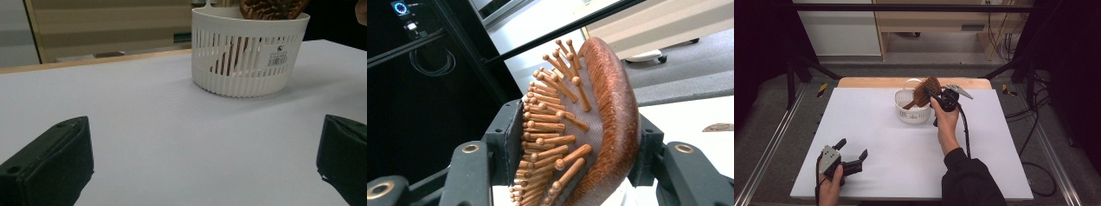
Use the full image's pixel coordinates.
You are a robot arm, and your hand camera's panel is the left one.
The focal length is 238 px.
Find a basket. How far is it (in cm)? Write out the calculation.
Position in the image: (245, 61)
Opposite edges: (191, 27), (293, 66)
Span in pixels = √((293 - 191)² + (66 - 27)²) = 109 px
True span ≈ 14.5 cm
Distance from the camera = focal length · true span / span in pixels = 238 · 14.5 / 109 = 31.7 cm
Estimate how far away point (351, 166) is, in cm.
7.3
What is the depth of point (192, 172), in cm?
19.9
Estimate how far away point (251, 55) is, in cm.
28.5
